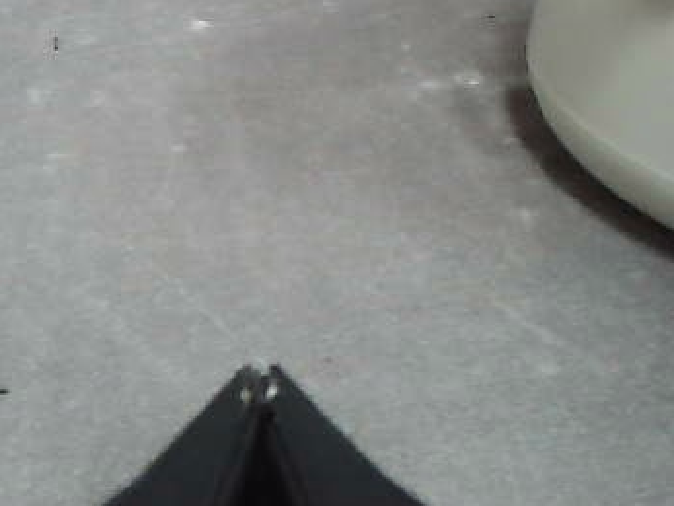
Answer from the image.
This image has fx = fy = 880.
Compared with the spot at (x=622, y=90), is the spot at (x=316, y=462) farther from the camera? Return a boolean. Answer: False
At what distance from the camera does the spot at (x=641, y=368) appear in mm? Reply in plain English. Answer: Roughly 289 millimeters from the viewpoint.
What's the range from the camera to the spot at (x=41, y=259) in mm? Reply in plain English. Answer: About 318 millimeters from the camera.
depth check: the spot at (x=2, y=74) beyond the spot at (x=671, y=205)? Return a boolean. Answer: True
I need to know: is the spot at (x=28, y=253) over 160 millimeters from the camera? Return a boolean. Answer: True
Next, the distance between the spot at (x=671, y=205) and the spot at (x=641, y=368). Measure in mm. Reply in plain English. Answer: It's about 59 millimeters.
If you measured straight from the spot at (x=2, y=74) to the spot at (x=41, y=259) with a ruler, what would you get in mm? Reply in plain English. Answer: ~155 millimeters
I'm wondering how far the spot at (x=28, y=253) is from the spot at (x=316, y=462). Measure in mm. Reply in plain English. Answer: Just about 249 millimeters.
